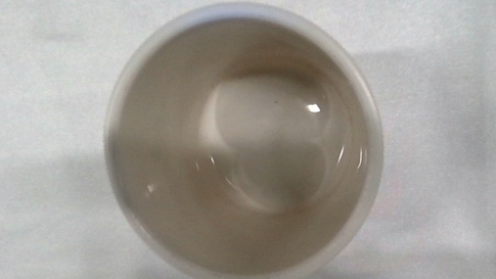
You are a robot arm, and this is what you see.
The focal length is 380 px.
How wide does the cup located at x=244, y=128 measure?
Probably around 10.7cm.
